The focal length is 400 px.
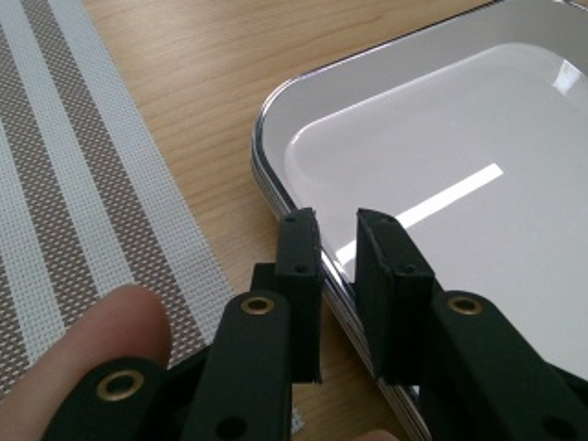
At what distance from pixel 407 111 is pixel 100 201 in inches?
5.07

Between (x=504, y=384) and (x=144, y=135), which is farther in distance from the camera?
(x=144, y=135)

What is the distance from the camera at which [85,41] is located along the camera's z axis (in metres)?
0.18

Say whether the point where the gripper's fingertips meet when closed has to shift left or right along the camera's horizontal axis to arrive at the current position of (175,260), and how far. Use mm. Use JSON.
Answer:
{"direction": "left", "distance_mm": 51}

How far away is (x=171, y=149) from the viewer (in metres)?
0.16

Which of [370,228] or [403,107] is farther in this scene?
[403,107]

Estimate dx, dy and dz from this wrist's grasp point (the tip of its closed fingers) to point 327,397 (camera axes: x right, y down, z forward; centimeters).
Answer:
(-0.2, 4.4, 0.3)

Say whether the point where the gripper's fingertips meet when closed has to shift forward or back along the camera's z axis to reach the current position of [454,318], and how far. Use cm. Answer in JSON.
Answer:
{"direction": "back", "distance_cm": 4.9}

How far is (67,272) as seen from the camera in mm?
128

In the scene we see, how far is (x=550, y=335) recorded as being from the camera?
12.0 cm

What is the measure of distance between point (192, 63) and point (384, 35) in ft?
0.33

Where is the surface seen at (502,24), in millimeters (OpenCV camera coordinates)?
(100, -94, 188)

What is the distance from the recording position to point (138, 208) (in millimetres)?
142

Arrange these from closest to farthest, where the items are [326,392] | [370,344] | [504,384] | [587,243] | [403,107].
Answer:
[504,384] → [370,344] → [326,392] → [587,243] → [403,107]

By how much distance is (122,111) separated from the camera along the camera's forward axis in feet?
0.54

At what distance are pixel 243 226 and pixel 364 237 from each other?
0.201 ft

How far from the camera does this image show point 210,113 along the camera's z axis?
169mm

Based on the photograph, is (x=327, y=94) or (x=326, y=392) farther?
(x=327, y=94)

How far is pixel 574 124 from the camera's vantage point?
0.578 ft

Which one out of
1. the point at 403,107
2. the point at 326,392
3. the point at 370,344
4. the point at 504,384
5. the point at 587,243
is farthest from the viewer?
the point at 403,107

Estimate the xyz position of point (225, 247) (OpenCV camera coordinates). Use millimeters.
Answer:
(-24, 9, 138)

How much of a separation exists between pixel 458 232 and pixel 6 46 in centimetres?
20.7

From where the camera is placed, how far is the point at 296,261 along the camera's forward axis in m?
0.08

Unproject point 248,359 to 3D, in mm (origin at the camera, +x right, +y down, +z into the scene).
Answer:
(-6, 19, 55)

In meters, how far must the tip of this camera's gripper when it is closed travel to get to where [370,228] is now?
0.02

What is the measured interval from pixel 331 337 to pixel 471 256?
0.184 ft

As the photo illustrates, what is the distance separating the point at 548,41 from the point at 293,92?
14.1cm
